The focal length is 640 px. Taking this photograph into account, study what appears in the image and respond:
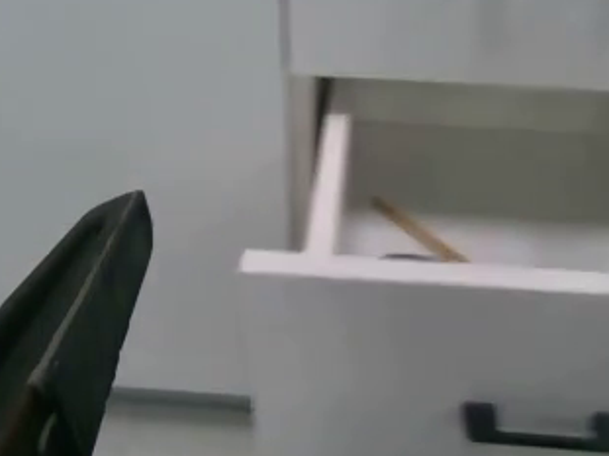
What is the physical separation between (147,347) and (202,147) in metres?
0.28

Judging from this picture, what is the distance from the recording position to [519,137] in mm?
718

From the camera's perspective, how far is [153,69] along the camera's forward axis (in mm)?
507

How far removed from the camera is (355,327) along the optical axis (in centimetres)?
34.5

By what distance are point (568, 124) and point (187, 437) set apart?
0.62 meters

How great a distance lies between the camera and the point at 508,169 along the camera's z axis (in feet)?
2.23

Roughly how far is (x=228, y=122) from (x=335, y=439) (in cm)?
26.6

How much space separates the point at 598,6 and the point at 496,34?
7.3 cm

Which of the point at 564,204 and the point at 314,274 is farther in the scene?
the point at 564,204

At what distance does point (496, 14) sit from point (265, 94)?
0.608 feet

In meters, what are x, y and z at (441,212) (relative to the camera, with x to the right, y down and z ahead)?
(0.138, -0.015, 0.631)

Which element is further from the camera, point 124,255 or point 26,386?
point 124,255

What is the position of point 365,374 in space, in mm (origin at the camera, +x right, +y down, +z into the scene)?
(36, 86, 371)

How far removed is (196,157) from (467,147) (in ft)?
1.04

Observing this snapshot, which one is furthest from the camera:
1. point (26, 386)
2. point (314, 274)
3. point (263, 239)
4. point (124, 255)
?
point (263, 239)

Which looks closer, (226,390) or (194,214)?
(194,214)

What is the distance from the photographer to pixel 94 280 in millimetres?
101

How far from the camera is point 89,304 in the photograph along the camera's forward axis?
0.10 m

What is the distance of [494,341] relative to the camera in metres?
0.34

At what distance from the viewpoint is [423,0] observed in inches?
17.89

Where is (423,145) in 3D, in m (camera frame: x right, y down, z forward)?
(0.135, -0.092, 0.711)

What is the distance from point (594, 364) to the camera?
13.85 inches

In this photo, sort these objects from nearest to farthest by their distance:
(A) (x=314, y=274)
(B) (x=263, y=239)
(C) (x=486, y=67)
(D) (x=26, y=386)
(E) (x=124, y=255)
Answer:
(D) (x=26, y=386), (E) (x=124, y=255), (A) (x=314, y=274), (C) (x=486, y=67), (B) (x=263, y=239)
